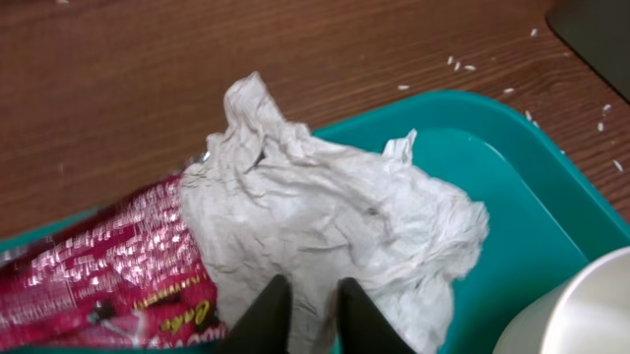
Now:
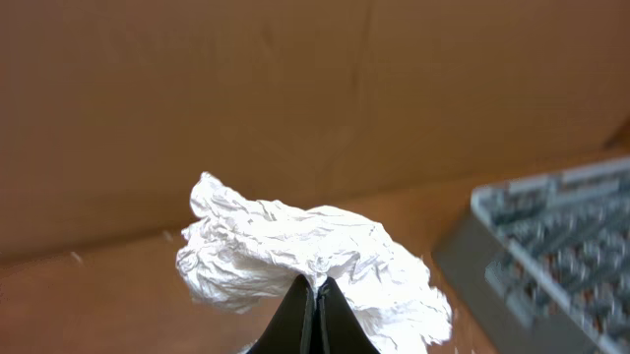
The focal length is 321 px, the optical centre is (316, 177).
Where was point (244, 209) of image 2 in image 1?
moved
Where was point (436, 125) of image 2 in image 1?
out of view
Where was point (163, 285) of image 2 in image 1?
[57, 80]
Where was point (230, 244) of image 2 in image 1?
moved
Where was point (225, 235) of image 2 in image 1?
moved
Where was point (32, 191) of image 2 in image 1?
out of view
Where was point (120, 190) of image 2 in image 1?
out of view
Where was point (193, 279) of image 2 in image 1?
moved
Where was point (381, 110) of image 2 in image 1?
out of view
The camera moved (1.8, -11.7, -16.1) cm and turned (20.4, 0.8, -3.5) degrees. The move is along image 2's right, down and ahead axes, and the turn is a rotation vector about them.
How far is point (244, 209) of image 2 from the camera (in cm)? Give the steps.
Same point in image 1: it moved, so can't triangulate
Estimated depth ≈ 12.9 cm
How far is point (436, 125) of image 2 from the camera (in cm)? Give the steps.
Same point in image 1: out of view, so can't triangulate
Estimated depth ≈ 45.2 cm
